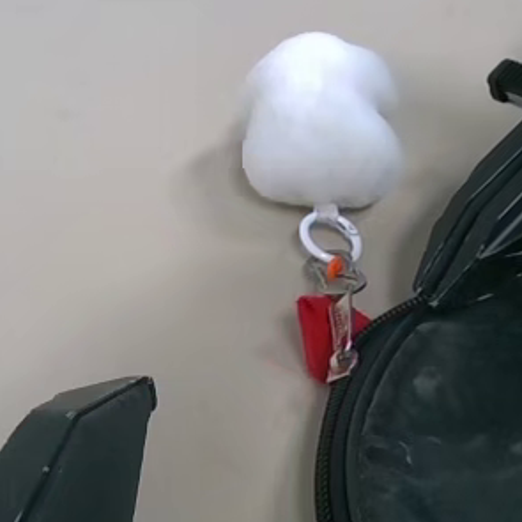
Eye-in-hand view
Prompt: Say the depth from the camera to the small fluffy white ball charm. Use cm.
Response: 22.7 cm

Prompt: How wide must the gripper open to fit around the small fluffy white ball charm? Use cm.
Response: 4.8 cm

